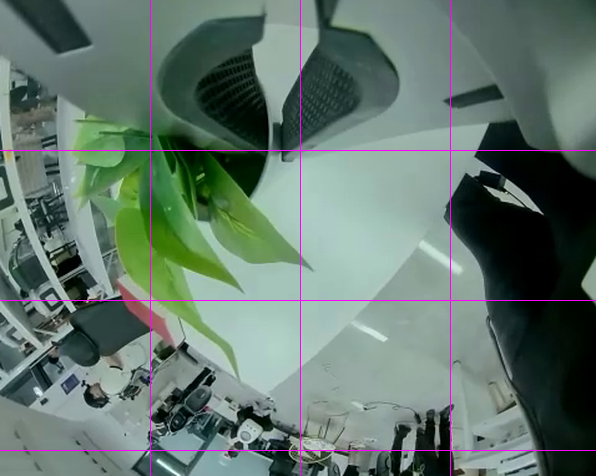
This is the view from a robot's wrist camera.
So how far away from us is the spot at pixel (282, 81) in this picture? Estimated at 17.4 cm.
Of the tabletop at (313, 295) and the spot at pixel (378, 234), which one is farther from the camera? It would be the tabletop at (313, 295).
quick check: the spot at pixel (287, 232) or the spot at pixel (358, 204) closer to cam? Closer: the spot at pixel (358, 204)
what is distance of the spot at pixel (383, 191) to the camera Roughly 19.3 cm.
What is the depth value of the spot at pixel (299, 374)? I'd say 181.4 cm.
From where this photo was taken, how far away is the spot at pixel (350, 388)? Approximately 163.2 cm.
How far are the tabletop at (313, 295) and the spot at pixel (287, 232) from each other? Roughly 10.4 cm in a straight line.
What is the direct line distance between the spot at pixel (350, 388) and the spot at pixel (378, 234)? The distance is about 217.9 cm.
